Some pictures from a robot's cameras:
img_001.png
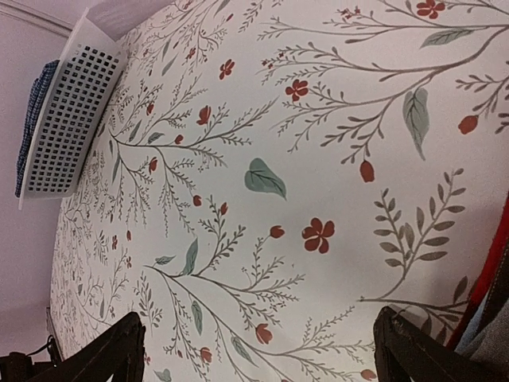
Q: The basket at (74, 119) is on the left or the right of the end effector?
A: Left
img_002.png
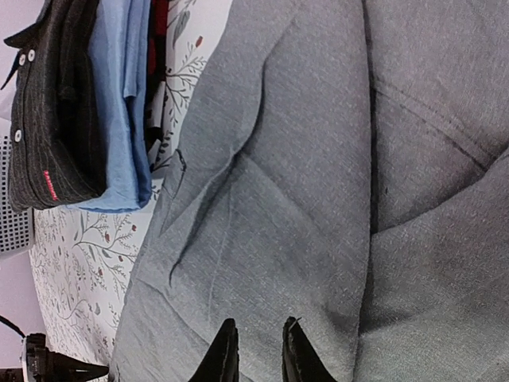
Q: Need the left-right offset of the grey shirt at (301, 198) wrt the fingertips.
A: 0.020 metres to the right
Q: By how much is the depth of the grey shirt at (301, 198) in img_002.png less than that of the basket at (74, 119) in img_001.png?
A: 0.223 metres
